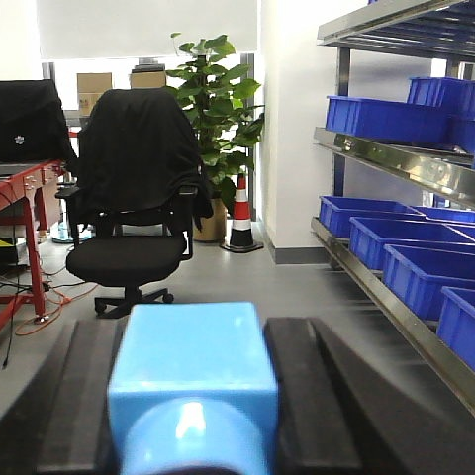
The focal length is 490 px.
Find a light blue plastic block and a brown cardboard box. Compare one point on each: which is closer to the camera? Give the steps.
Light blue plastic block: at (193, 386), depth ≈ 8.0 cm
Brown cardboard box: at (155, 78), depth ≈ 327.6 cm
Comparison: 8.0 < 327.6
Closer: light blue plastic block
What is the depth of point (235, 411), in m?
0.079
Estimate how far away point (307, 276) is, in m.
2.829
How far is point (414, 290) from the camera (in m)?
1.670
